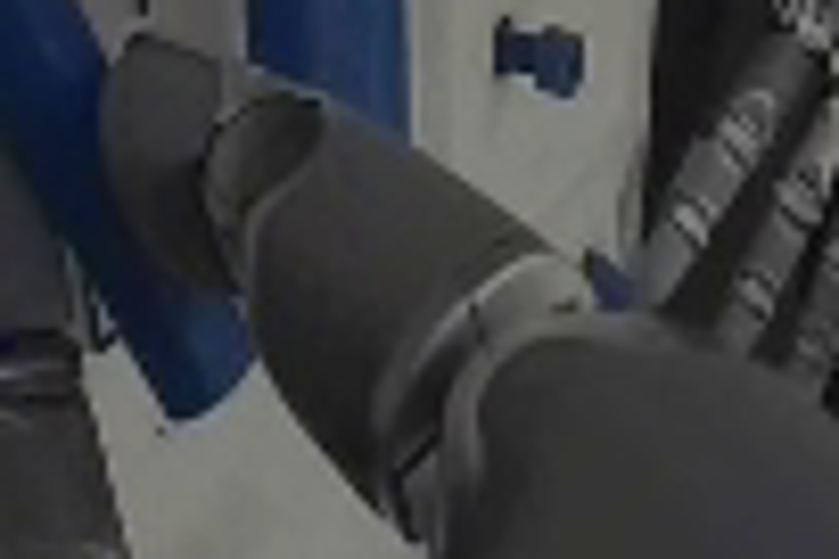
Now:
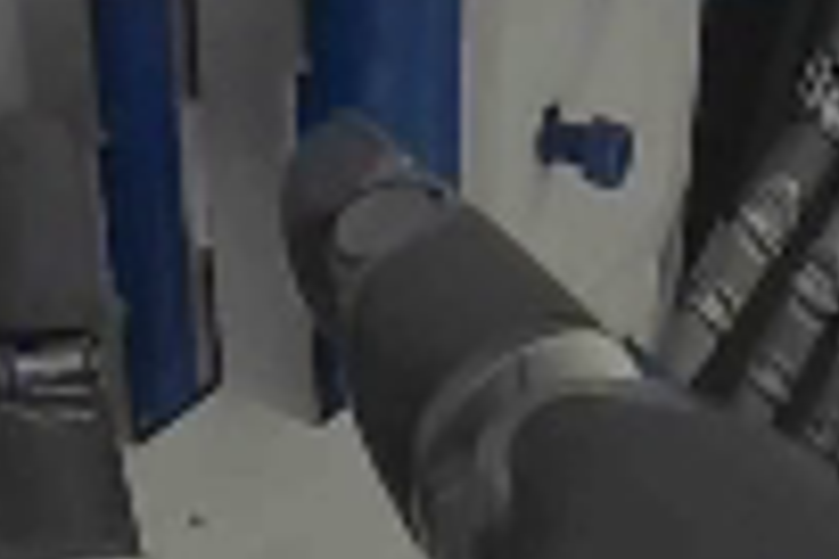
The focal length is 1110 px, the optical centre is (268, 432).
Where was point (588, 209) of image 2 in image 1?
[544, 119]
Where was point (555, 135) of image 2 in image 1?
[508, 45]
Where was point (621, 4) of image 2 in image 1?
out of view
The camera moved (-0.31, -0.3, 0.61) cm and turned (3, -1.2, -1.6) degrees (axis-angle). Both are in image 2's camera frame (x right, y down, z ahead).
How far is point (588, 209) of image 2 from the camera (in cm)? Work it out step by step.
Same point in image 1: (544, 119)
Lens distortion: too large to triangulate
Depth ≈ 29.4 cm
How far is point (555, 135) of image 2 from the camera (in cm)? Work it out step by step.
Same point in image 1: (508, 45)
Lens distortion: too large to triangulate
Depth ≈ 25.4 cm
